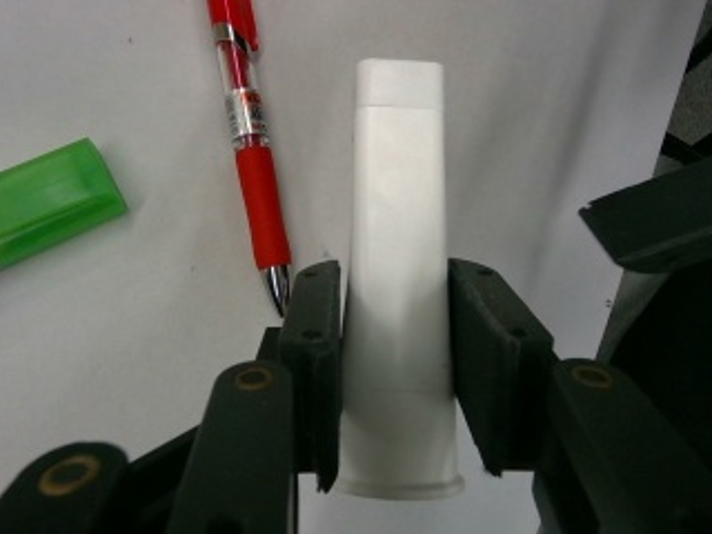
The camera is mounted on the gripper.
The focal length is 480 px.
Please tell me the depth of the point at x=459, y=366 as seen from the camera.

0.081 m.

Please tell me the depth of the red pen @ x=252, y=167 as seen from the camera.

0.152 m.

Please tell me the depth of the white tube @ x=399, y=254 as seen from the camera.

0.083 m.

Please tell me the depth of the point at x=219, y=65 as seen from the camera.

0.160 m.

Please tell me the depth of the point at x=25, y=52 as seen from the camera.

0.153 m.

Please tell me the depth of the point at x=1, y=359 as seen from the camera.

0.142 m.

